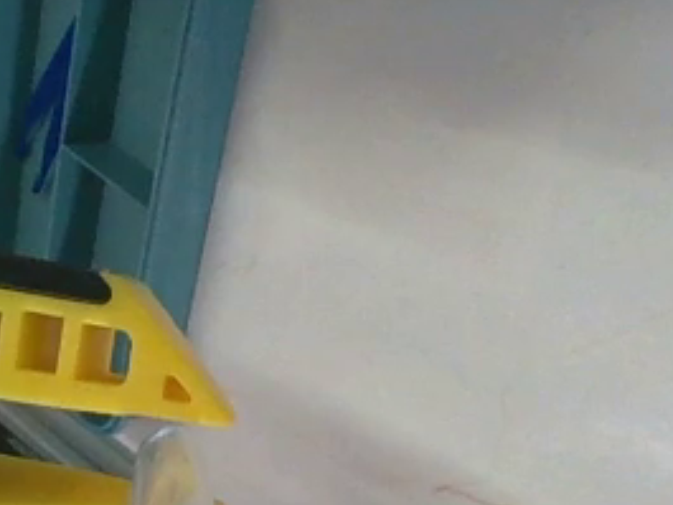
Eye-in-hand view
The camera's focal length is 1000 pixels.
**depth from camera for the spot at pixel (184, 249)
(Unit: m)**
The camera is 0.381 m from the spot at pixel (184, 249).

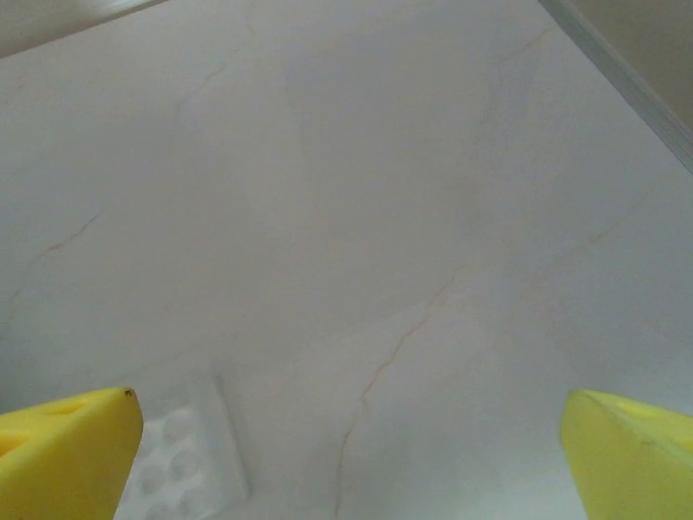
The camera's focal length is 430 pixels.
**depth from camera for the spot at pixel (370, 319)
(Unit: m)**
The camera is 0.277 m from the spot at pixel (370, 319).

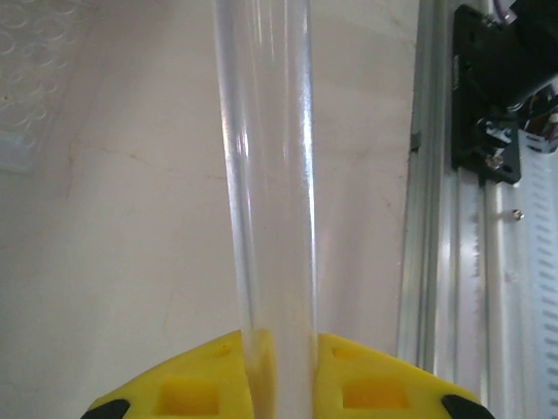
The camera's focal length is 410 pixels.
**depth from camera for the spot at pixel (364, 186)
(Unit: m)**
The camera is 0.300 m from the spot at pixel (364, 186).

